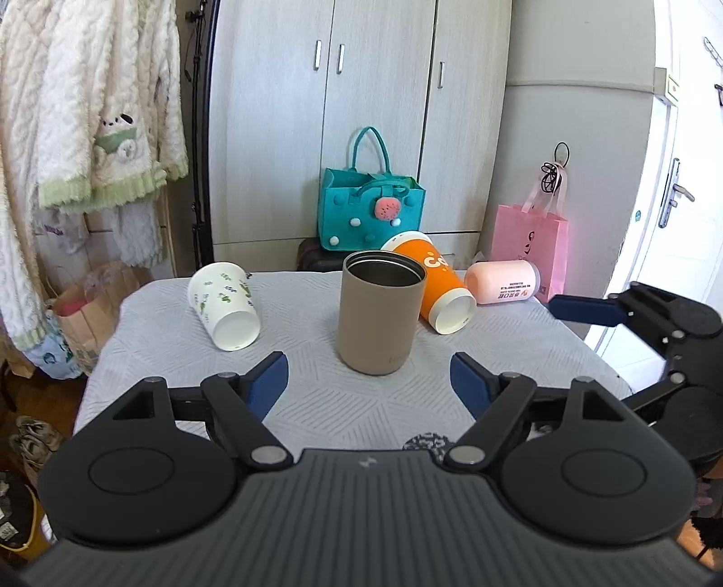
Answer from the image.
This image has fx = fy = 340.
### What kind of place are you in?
A room inside a home

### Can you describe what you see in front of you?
Several cups, some upright and some lying on their sides, are on a table with a pale textured cover. Behind it are tall light-coloured cabinets, a teal bag and a pink bag, with fluffy white clothes hanging on the left and a white door on the right. Black gripper parts with dark blue pads are in the foreground.

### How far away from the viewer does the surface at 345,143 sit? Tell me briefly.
About 99.8 centimeters from the camera.

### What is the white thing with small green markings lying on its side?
A paper cup

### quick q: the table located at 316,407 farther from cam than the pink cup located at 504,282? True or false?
false

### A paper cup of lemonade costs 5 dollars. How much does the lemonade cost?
The lemonade costs 5 dollars.

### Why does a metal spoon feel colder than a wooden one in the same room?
Metal conducts heat away from your hand faster than wood does.

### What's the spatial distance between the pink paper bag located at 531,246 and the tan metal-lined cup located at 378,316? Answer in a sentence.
My estimate is 89.6 centimeters.

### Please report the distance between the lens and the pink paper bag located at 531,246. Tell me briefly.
99.5 centimeters.

